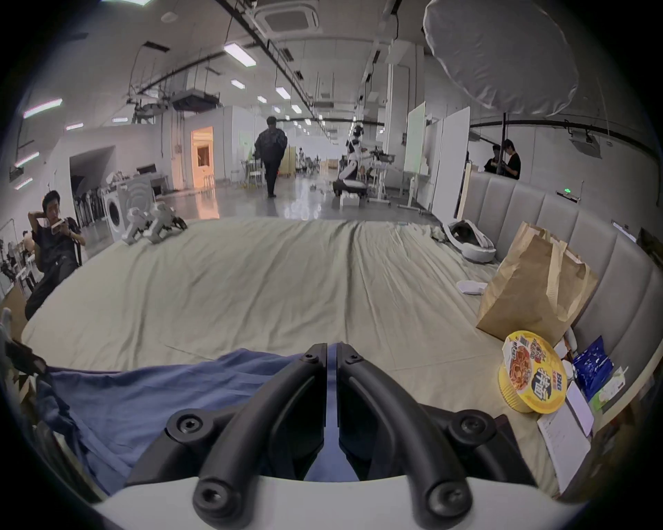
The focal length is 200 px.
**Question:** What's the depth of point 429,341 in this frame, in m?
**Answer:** 0.328 m

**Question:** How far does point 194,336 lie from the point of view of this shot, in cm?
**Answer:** 29.8 cm

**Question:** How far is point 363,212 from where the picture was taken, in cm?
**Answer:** 302.7 cm

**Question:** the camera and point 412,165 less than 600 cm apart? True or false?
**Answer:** true

